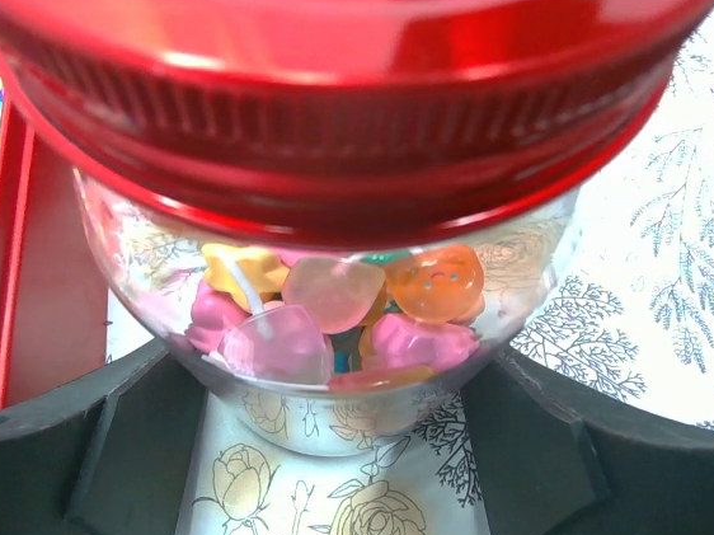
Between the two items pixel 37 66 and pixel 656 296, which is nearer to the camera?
pixel 37 66

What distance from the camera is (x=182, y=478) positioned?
0.116 ft

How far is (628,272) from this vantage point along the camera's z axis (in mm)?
175

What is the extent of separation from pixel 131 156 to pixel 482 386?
101 mm

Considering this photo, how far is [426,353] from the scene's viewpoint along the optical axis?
73mm

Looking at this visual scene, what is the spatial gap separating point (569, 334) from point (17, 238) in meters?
0.16

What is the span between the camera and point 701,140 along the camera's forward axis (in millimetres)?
205

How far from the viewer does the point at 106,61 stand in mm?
39

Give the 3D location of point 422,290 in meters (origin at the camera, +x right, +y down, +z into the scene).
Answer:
(0.009, 0.003, 0.067)

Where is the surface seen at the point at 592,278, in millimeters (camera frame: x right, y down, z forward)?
(80, 4, 173)

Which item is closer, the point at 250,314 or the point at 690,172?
the point at 250,314

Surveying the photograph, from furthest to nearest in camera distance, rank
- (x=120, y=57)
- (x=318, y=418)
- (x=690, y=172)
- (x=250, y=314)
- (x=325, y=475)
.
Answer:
(x=690, y=172) → (x=325, y=475) → (x=318, y=418) → (x=250, y=314) → (x=120, y=57)

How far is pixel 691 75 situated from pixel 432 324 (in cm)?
22.2

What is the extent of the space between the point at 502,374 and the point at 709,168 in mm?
150

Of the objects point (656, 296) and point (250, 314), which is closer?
point (250, 314)

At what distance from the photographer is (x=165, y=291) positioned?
67 millimetres

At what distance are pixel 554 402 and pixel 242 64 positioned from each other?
0.08 metres

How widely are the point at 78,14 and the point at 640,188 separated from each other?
20.0 cm

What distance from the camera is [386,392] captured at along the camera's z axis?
7.6 cm

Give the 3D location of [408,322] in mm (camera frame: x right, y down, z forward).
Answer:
(7, 8, 69)

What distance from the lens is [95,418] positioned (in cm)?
8.2

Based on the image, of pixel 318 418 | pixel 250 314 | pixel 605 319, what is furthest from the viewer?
pixel 605 319

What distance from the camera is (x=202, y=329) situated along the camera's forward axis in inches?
2.71
